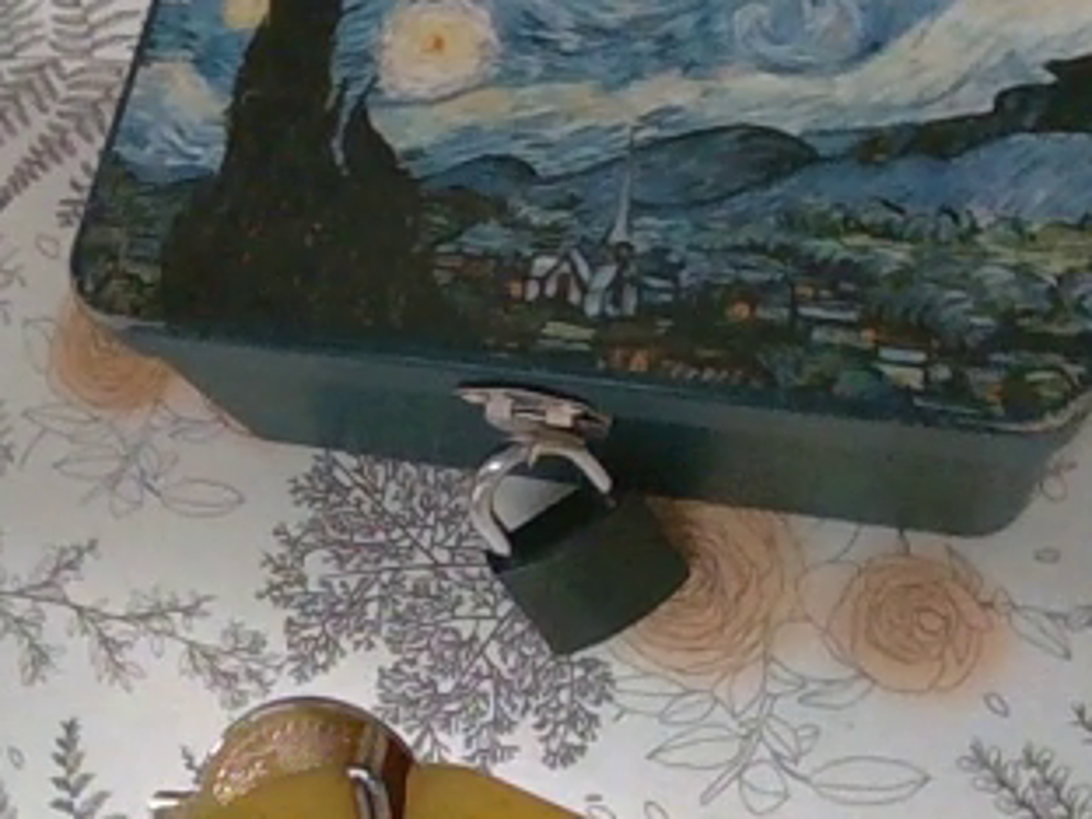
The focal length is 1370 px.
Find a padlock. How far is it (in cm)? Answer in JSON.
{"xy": [586, 565], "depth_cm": 25.7}
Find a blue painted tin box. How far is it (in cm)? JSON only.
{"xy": [666, 92], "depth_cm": 23.1}
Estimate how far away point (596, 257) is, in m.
0.22
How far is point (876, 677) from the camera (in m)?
0.26
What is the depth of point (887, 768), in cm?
25.2
